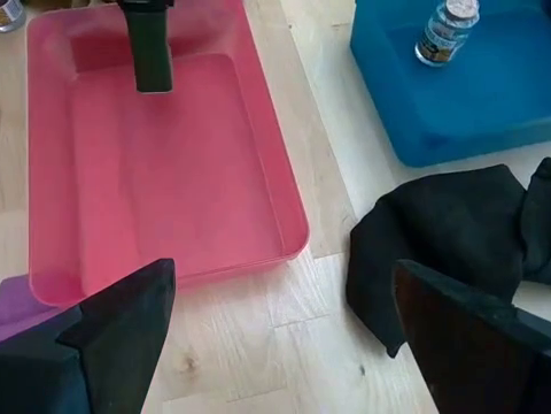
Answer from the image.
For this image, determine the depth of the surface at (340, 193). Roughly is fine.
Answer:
34 cm
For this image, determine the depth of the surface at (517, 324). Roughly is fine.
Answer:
7 cm
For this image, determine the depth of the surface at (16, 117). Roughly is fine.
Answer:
34 cm
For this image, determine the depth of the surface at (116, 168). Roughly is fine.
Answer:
33 cm
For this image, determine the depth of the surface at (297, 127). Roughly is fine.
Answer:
36 cm
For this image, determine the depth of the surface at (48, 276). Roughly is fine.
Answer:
24 cm
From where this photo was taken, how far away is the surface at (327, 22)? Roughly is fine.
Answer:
42 cm
